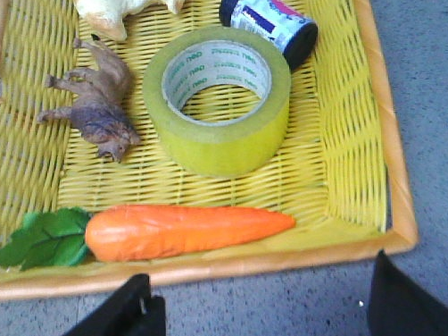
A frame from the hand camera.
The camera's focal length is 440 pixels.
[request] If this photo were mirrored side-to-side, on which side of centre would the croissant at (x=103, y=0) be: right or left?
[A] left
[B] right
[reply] B
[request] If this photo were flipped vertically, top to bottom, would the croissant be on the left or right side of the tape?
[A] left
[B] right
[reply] A
